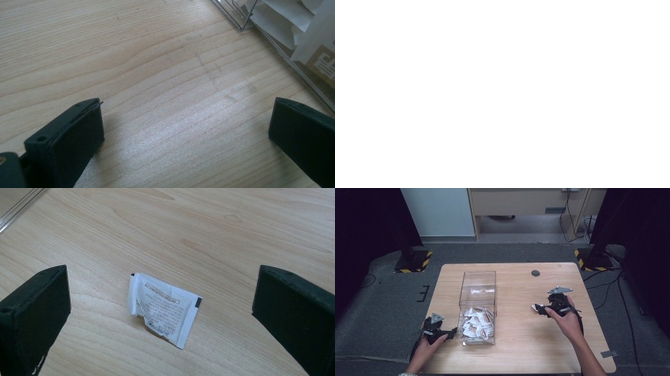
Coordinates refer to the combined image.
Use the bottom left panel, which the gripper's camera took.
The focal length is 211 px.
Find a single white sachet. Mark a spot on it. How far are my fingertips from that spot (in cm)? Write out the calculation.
Where the fingertips would meet: at (160, 272), depth ≈ 11.2 cm
Single white sachet: at (163, 307), depth ≈ 18.4 cm
Ahead = object depth − fingertip depth = 18.4 − 11.2 = 7.2 cm
Right of the fingertips ≈ 0.9 cm
Down from the fingertips ≈ 3.5 cm
Distance = √(ahead² + right² + down²) = √(7.2² + 0.9² + 3.5²) = 8.1 cm
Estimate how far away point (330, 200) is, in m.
0.252
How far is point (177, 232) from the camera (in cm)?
23.4
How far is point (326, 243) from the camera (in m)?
0.221
